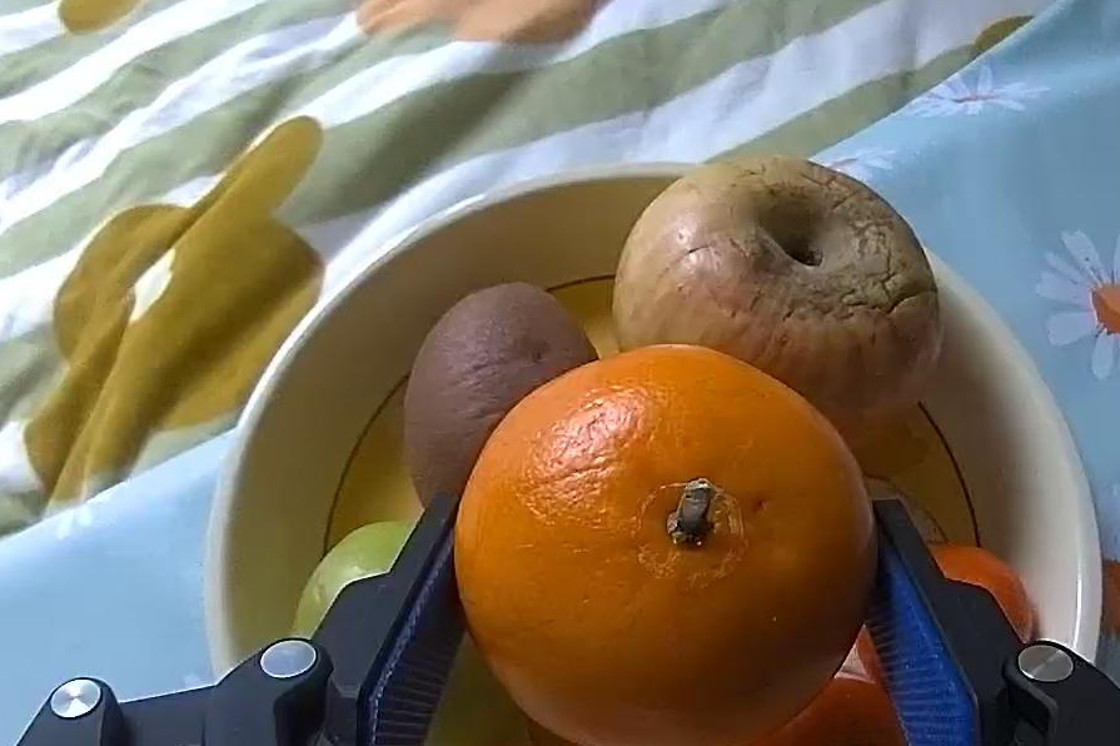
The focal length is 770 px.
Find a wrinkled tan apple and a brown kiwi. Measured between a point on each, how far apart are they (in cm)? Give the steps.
Wrinkled tan apple: pixel (777, 287), depth: about 14.4 cm
Brown kiwi: pixel (489, 374), depth: about 16.3 cm
Gap across the image: about 6.2 cm
Depth gap = 16.3 - 14.4 = 1.9 cm
Straight-line distance = sqrt(gap across the image^2 + depth gap^2) = sqrt(6.2^2 + 1.9^2) = 6.5 cm
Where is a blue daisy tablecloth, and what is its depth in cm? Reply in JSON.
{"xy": [1115, 149], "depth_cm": 26.9}
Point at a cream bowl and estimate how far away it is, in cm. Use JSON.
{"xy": [1053, 462], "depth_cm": 16.3}
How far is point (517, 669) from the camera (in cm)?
8.7
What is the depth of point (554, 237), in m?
0.206
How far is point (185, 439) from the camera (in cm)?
38.0
